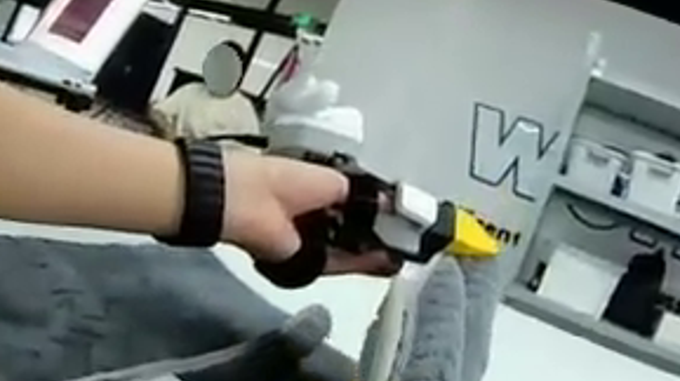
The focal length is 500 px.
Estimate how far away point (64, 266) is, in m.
0.32
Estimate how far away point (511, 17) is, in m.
2.94
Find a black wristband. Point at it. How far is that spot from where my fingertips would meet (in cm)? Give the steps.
Where the fingertips would meet: pixel (395, 374), depth ≈ 12.8 cm
Black wristband: pixel (203, 201), depth ≈ 27.2 cm
Ahead = object depth − fingertip depth = 27.2 − 12.8 = 14.4 cm
Right of the fingertips ≈ -9.6 cm
Down from the fingertips ≈ -3.9 cm
Distance = √(ahead² + right² + down²) = √(14.4² + (-9.6)² + (-3.9)²) = 17.7 cm
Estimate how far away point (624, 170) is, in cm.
218.4
